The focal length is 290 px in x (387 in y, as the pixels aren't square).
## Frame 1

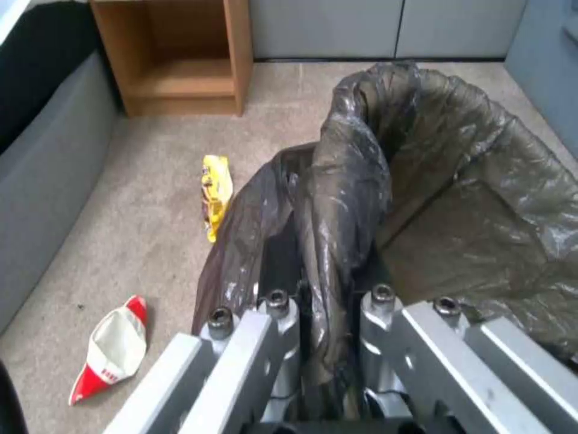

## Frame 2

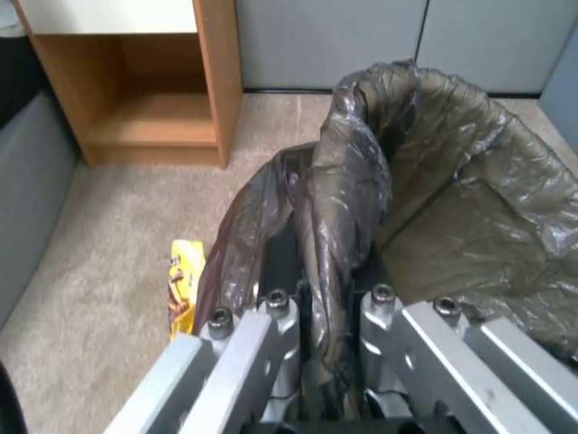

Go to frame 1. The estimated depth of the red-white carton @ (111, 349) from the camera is 0.552 m.
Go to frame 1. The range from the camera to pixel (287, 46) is 1.197 m.
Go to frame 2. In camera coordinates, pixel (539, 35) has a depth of 0.856 m.
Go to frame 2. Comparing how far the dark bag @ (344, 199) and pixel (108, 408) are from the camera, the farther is pixel (108, 408).
